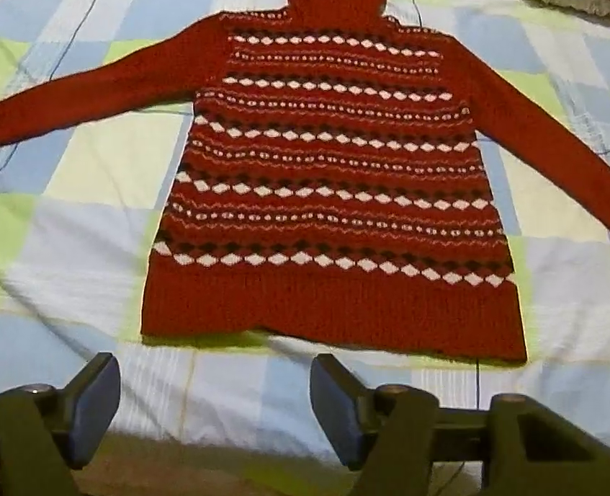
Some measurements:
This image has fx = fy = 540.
Can you tell if the red turtleneck sweater at pixel <335, 176> is closer to the camera than the spot at pixel <276, 480>? (yes/no)
no
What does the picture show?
A red long-sleeved sweater with white and dark diamond bands lies spread flat on a pastel patchwork-patterned cloth, with dark gripper fingers at the bottom edge.
Does the camera see the spot at pixel <161, 203> from a shorter distance than the spot at pixel <243, 480>? (yes/no)
no
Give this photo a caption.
A red patterned sweater laid out on a checkered sheet in front of a gripper.
Determine the distance from the spot at pixel <47, 9> to the spot at pixel <243, 480>. (in millimeters)
824mm
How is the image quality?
The photo is brightly lit but a little soft and grainy, with the pale cloth looking washed out in places.
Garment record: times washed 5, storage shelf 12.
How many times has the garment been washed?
It has been washed 5 times.
